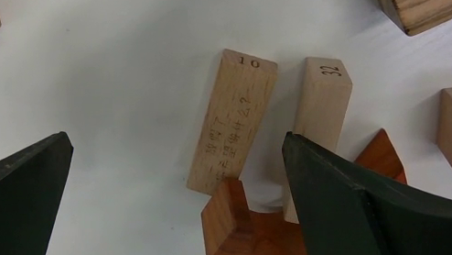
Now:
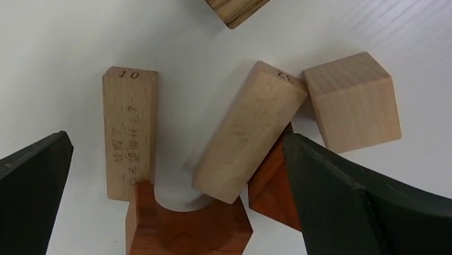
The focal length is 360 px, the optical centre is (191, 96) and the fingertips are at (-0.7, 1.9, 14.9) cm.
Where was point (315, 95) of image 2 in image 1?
out of view
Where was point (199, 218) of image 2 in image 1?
[279, 224]
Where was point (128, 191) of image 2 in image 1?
[211, 184]
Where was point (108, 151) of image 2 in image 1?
[202, 140]
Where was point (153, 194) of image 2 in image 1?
[244, 194]
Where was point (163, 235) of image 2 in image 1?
[253, 240]
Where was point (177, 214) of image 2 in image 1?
[256, 215]
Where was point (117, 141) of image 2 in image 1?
[216, 132]
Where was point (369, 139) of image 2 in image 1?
out of view
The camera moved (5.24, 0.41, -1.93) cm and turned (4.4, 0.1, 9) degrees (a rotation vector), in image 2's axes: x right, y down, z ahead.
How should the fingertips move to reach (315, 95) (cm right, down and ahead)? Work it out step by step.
In image 1: out of view, so can't triangulate
Estimated depth ≈ 14.6 cm
Right of the camera = (x - centre x) × depth / focal length = (315 - 191) × 14.6 / 360 = 5.0 cm
Down from the camera = (y - centre y) × depth / focal length = (95 - 96) × 14.6 / 360 = 0.0 cm
Offset = (right, down, depth) - fingertips = (5.0, 0.0, 14.6) - (-0.7, 1.9, 14.9) = (5.7, -1.9, -0.3) cm
If I closed now, would that point be between the fingertips? no
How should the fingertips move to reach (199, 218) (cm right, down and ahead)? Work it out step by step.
In image 1: (279, 224)
Lens distortion: small
With the camera's turn undone = (279, 224) rotated by (-4.4, -0.1, -9) degrees = (303, 240)
Disparity in x = 303 - 199 = 104 px
Pixels from centre = 303 - 191 = 112 px
Depth = (focal length × move right - pixels from centre × move ahead) / disparity = (360 × 5.24 - 112 × (-1.93)) / 104 = (1886.4 - (-216.16)) / 104 = 2102.56 / 104 = 20.2 cm
Right of the camera = (x - centre x) × depth / focal length = (199 - 191) × 20.2 / 360 = 0.4 cm
Down from the camera = (y - centre y) × depth / focal length = (218 - 96) × 20.2 / 360 = 6.8 cm
Offset = (right, down, depth) - fingertips = (0.4, 6.8, 20.2) - (-0.7, 1.9, 14.9) = (1.1, 4.9, 5.3) cm
If I closed now, would that point be between the fingertips? no
